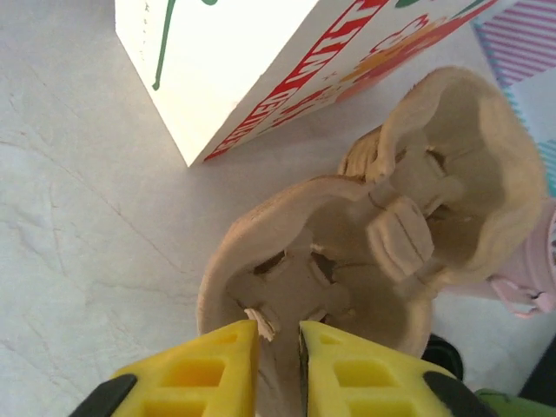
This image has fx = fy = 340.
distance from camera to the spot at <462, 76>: 18.6 centimeters
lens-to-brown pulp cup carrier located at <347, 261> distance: 18.4 centimeters
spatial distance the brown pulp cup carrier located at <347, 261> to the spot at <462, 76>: 11.9 centimeters
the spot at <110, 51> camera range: 24.1 centimeters
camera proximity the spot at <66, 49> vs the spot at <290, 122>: The spot at <66, 49>
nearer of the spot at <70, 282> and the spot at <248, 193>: The spot at <70, 282>
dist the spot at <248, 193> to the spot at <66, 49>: 16.0 centimeters
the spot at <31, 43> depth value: 22.2 centimeters
